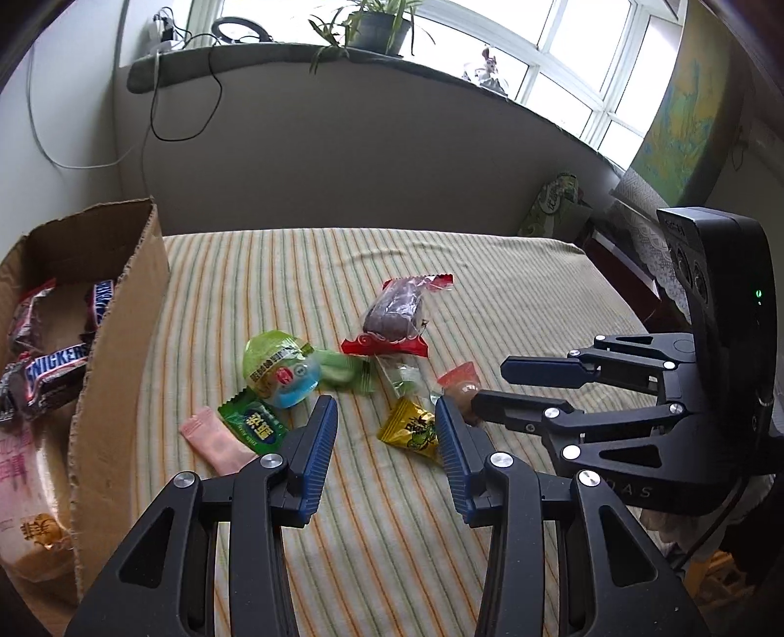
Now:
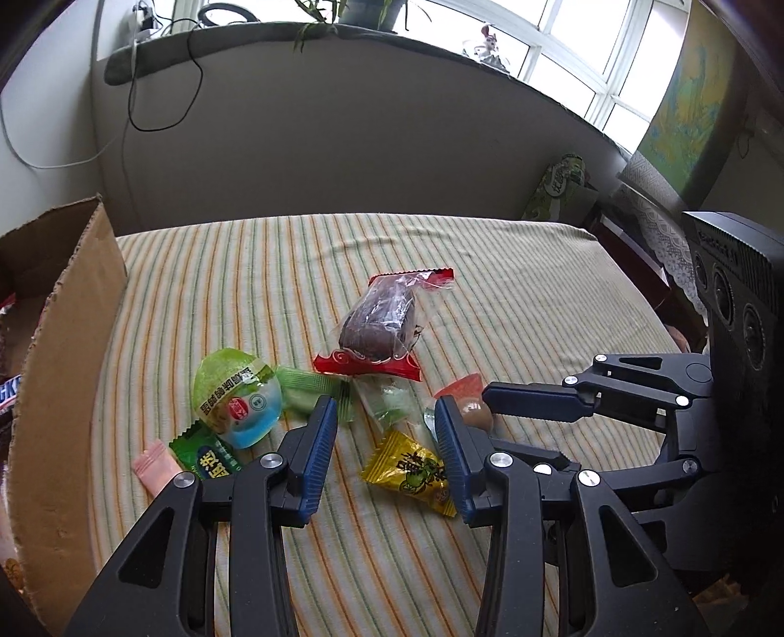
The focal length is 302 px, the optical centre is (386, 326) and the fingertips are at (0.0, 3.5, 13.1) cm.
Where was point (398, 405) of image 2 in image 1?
[411, 378]
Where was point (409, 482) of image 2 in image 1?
[415, 440]
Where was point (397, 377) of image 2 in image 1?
[410, 355]
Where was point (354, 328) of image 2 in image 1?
[376, 316]
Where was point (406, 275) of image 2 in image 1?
[415, 278]
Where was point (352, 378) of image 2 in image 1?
[373, 356]
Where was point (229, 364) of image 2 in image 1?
[275, 343]
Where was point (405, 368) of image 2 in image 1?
[417, 346]
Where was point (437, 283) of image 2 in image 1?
[440, 285]
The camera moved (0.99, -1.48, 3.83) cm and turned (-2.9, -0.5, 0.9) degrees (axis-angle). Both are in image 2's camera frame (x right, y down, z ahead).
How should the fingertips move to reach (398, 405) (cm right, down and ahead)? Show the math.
In image 1: (411, 378)
Lens distortion: small
With the camera's turn undone = (411, 378) rotated by (2.9, 0.5, -0.9) degrees = (414, 362)
Disparity in y = 362 - 405 = -43 px
Pixels from centre = 362 - 326 = 36 px
Depth = (focal length * move down - pixels from centre * move ahead) / disparity = (302 * (-1.48) - 36 * 3.83) / (-43) = (-446.96 - 137.88) / (-43) = -584.84 / (-43) = 13.6 cm
Right of the camera = (x - centre x) * depth / focal length = (398 - 386) * 13.6 / 302 = 0.5 cm
Down from the camera = (y - centre y) * depth / focal length = (405 - 326) * 13.6 / 302 = 3.6 cm
Offset = (right, down, depth) - fingertips = (0.5, 3.6, 13.6) - (0.0, 3.5, 13.1) = (0.5, 0.1, 0.5) cm
Between the fingers? yes
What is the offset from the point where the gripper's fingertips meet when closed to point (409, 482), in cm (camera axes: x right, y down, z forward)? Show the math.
In image 1: (415, 440)
Lens distortion: too large to triangulate
Estimated depth: about 11.6 cm
Right of the camera: about 1.0 cm
Down from the camera: about 6.6 cm
Offset = (right, down, depth) - fingertips = (1.0, 6.6, 11.6) - (0.0, 3.5, 13.1) = (1.0, 3.1, -1.5) cm
Between the fingers? no
